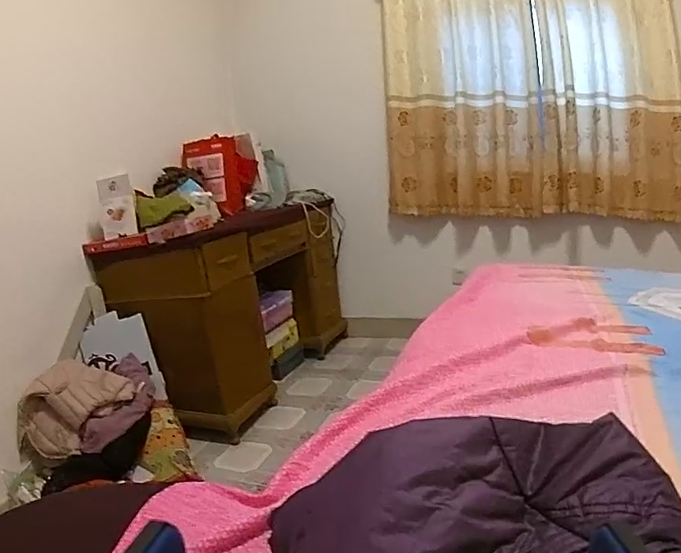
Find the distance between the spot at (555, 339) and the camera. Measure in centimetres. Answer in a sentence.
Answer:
The z-distance from the camera to the spot at (555, 339) is 68 centimeters.
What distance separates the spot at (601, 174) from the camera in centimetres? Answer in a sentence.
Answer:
The distance between the lens and the spot at (601, 174) is 173 centimeters.
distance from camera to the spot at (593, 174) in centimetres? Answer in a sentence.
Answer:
Along the camera's viewing axis, the spot at (593, 174) is 174 centimeters out.
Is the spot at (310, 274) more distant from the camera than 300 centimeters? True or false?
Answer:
False
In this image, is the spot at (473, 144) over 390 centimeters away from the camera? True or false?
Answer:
False
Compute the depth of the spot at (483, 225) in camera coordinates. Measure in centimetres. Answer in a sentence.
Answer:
In camera coordinates, the spot at (483, 225) has a depth of 196 centimeters.
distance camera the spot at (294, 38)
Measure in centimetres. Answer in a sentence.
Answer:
Along the camera's viewing axis, the spot at (294, 38) is 203 centimeters out.
